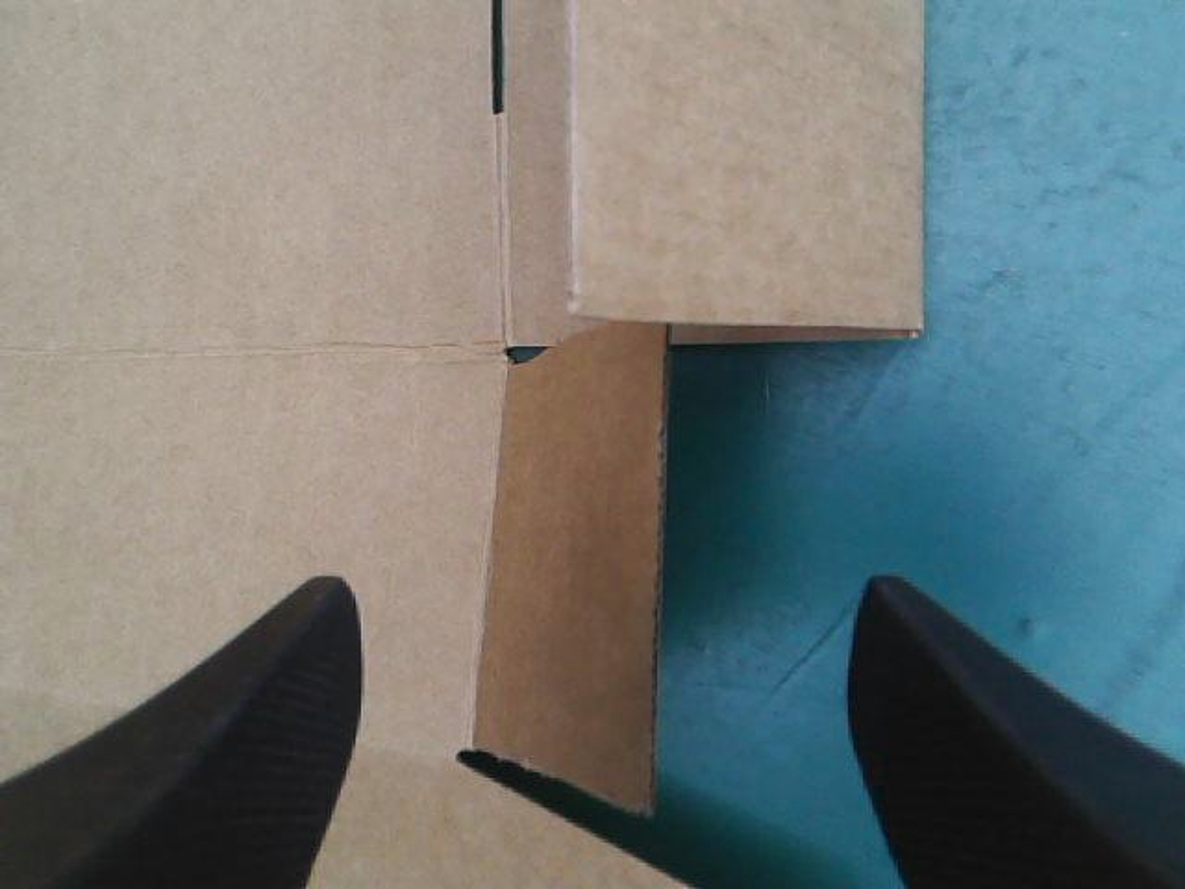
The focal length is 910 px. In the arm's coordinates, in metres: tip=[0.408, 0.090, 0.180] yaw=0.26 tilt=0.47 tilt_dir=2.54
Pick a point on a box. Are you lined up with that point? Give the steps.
Box: pixel (282, 245)
Going straight down, the gripper lands at: (730, 534)
Gap right in the picture ≈ -0.130 m
Gap up in the picture ≈ 0.074 m
Picture right, in the arm's axes = (cos(yaw), sin(yaw)) = (cos(0.26), sin(0.26)) = (0.966, 0.257)
Picture up, in the arm's axes = (-sin(yaw), cos(yaw)) = (-0.257, 0.966)
Move = gap right × picture right + gap up × picture up = -0.130 × (0.966, 0.257) + 0.074 × (-0.257, 0.966) = (-0.145, 0.038) m
Target = tip + move = (0.408, 0.090) + (-0.145, 0.038) = (0.263, 0.128) m
Length of the move = √((-0.145)² + 0.038²) = 0.150 m
Lined up (within 0.02 m)? 0.150 ≥ 0.02, so no
